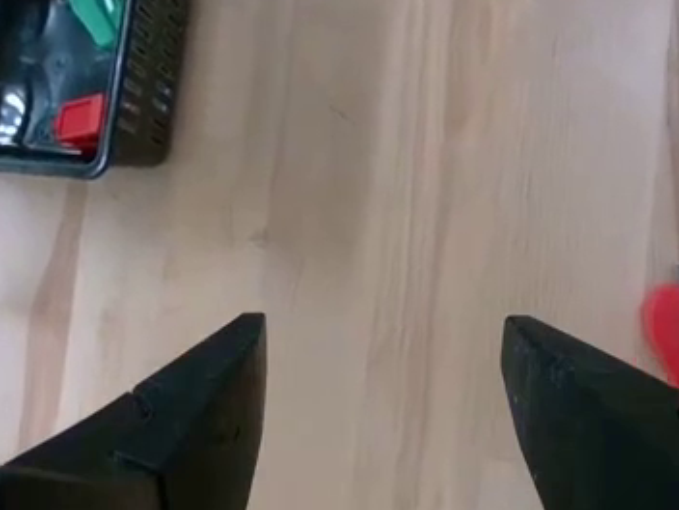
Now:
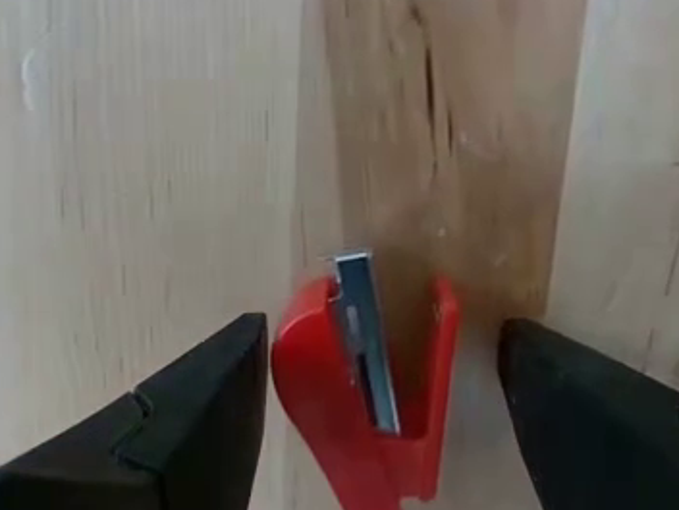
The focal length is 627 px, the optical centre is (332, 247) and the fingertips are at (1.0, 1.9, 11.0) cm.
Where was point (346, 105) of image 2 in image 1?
out of view
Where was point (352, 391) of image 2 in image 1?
out of view
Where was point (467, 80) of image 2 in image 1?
out of view
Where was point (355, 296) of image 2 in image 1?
out of view
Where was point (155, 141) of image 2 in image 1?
[571, 213]
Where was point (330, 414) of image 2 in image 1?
out of view
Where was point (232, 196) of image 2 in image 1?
[613, 239]
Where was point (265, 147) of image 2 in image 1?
[632, 216]
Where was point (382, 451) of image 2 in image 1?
out of view
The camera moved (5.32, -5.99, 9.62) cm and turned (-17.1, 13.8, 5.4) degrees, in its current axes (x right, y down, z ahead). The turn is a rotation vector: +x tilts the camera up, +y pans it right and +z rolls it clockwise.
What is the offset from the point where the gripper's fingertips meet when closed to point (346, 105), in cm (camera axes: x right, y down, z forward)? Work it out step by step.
Match in image 1: out of view, so can't triangulate
Depth: about 9.9 cm
Right of the camera = (x - centre x) * depth / focal length = (346 - 332) * 9.9 / 627 = 0.2 cm
Down from the camera = (y - centre y) * depth / focal length = (105 - 247) * 9.9 / 627 = -2.2 cm
Offset = (right, down, depth) - fingertips = (0.2, -2.2, 9.9) - (1.0, 1.9, 11.0) = (-0.8, -4.1, -1.1) cm
Is that point where the fingertips would close? no
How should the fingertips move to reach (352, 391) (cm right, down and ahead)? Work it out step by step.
Match in image 1: out of view, so can't triangulate
Depth: about 9.4 cm
Right of the camera = (x - centre x) * depth / focal length = (352 - 332) * 9.4 / 627 = 0.3 cm
Down from the camera = (y - centre y) * depth / focal length = (391 - 247) * 9.4 / 627 = 2.2 cm
Offset = (right, down, depth) - fingertips = (0.3, 2.2, 9.4) - (1.0, 1.9, 11.0) = (-0.7, 0.3, -1.6) cm
Is that point where the fingertips would close? yes
